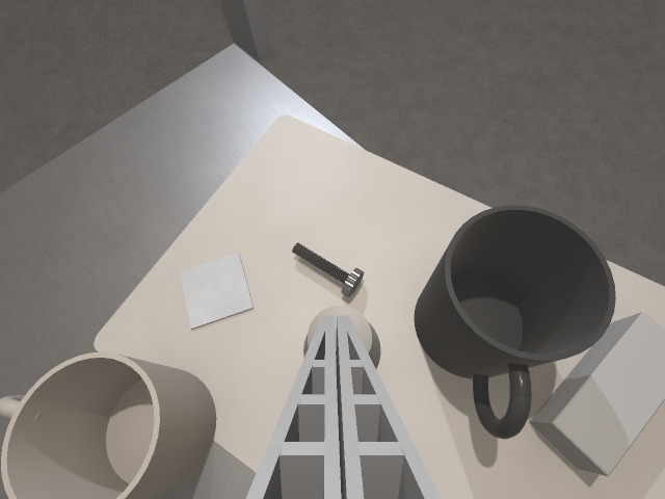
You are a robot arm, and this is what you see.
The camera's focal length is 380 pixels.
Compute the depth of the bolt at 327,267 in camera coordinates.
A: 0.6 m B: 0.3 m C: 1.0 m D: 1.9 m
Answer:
B
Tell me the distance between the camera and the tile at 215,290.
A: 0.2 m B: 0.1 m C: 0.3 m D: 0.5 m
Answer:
C
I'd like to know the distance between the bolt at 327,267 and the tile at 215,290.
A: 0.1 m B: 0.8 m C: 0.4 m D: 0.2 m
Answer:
A
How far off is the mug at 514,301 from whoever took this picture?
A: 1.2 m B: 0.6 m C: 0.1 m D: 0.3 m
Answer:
D
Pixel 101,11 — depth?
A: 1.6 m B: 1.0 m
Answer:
A
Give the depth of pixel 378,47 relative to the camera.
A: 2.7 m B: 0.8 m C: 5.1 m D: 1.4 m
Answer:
D
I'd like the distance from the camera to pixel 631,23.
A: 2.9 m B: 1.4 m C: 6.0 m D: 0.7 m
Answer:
B
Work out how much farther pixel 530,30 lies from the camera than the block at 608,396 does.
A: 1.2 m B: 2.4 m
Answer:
A
